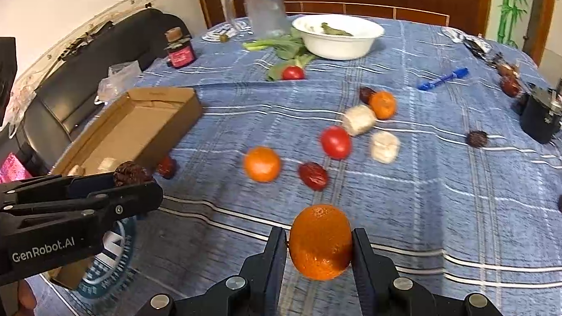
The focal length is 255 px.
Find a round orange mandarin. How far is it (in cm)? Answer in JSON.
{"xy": [320, 242], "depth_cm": 10.3}
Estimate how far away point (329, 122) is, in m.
0.288
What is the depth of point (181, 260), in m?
0.188
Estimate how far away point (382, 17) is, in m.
0.816
